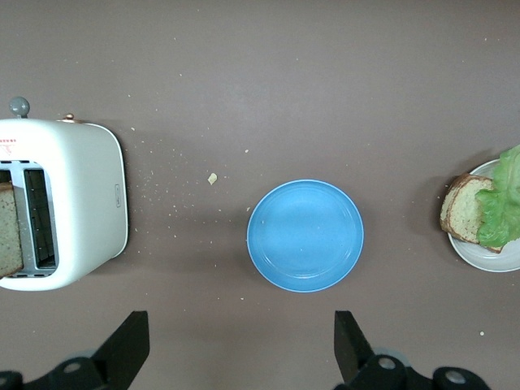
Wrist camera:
Input: Is it an upward or downward move in the gripper's image to point at the toaster near (63, 168)?
Output: Up
Input: How far apart sideways are the gripper tips and the toaster near (63, 168), and in what direction in millimetres?
Output: 236 mm left
Input: Estimate the straight-line distance from the gripper tips to the blue plate near (305, 225). Use millimetres.
Output: 398 mm
Input: What is the depth value of the toaster near (63, 168) in millimetres?
Output: 386 mm
